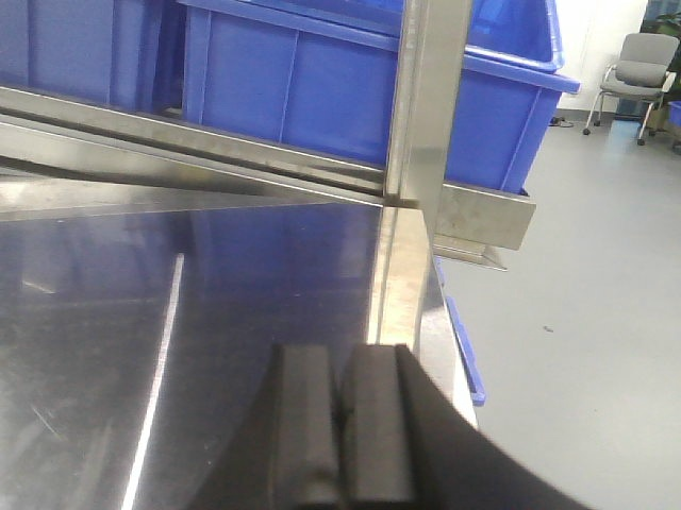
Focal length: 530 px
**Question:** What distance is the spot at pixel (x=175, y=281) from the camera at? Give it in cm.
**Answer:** 41.8 cm

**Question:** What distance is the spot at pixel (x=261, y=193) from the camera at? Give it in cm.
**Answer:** 62.2 cm

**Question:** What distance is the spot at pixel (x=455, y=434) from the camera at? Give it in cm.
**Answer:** 8.3 cm

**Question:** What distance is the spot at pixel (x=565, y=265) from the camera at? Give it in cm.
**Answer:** 233.8 cm

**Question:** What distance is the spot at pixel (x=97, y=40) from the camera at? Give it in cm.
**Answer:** 61.8 cm

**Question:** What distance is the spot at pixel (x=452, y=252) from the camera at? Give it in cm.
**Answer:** 69.2 cm

